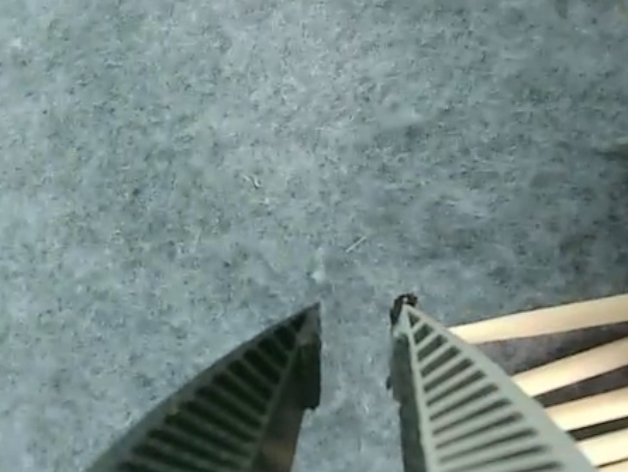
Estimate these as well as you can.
Input: Is point [558, 365] more remote from the camera than point [416, 78]? Reply YES or NO.
Output: NO
Input: Need depth of point [459, 296] from the camera. Give it in cm.
Output: 15.6 centimetres
Input: how far away is point [513, 48] from the camera in this shot
Give it in cm.
Output: 16.1 centimetres
Input: camera to point [3, 450] distance pls
Give it in cm.
Output: 18.9 centimetres
Input: Depth estimate for point [514, 327], please. Give it in cm.
Output: 14.8 centimetres
Input: How far do you reckon point [459, 296] is from point [514, 327]? Give it in cm.
Output: 1.5 centimetres
